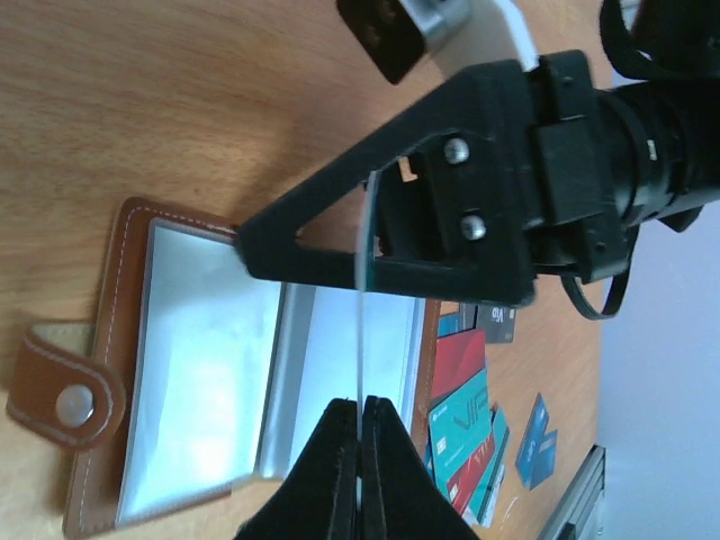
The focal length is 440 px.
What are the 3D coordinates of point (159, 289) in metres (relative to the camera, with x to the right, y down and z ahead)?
(-0.066, 0.008, 0.147)

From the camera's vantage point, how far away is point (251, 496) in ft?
0.61

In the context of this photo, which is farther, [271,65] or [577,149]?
[271,65]

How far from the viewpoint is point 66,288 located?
5.08 inches

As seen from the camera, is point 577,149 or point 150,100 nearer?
point 577,149

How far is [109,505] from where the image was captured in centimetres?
14.1

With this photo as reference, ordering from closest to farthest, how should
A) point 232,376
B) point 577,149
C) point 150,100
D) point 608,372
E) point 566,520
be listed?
point 577,149 → point 150,100 → point 232,376 → point 566,520 → point 608,372

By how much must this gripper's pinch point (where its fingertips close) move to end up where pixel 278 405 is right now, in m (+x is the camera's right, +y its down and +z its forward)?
(-0.033, 0.023, 0.085)

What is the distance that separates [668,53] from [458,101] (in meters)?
0.09

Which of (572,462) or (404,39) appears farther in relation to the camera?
(572,462)

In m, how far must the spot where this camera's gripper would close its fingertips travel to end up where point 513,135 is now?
0.08

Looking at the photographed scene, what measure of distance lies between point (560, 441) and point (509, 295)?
52.6 centimetres

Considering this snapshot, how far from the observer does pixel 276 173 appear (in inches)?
7.31

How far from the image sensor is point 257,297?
0.570ft

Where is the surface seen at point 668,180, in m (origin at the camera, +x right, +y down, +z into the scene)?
(0.113, -0.031, 0.157)

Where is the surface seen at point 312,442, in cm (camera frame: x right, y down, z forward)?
(-0.7, 2.9, 7.2)

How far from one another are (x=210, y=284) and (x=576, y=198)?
123mm

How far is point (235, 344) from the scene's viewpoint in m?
0.17

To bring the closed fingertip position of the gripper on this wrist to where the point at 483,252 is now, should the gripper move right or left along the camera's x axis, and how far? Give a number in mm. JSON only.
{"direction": "right", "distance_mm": 34}

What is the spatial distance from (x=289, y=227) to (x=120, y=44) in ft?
0.27

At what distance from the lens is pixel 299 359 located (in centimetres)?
18.7

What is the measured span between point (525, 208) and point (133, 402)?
0.435 ft

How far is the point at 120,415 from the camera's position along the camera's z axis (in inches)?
4.23

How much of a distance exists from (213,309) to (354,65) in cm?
14.0

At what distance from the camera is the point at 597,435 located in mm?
753

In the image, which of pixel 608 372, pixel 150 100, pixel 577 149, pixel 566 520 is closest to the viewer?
pixel 577 149

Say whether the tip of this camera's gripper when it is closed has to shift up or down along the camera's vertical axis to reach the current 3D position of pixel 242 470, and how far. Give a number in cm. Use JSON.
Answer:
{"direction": "down", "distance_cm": 4.6}
